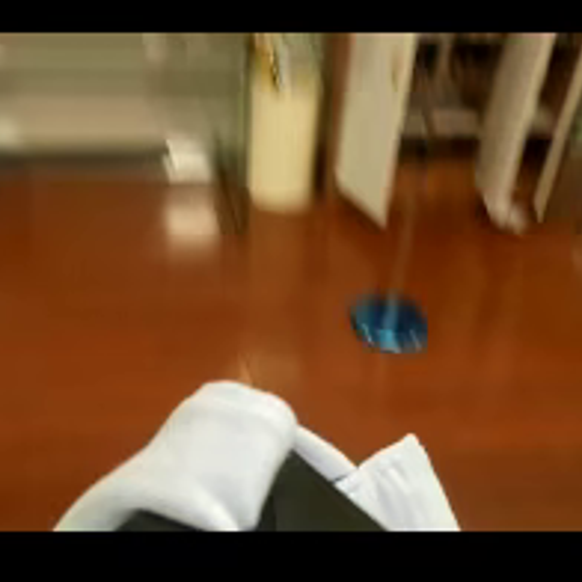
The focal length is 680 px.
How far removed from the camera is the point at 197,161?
965 mm

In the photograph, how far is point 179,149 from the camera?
950mm

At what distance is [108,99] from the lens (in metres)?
0.90

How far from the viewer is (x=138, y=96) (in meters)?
0.90

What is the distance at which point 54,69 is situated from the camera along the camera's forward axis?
0.87 meters
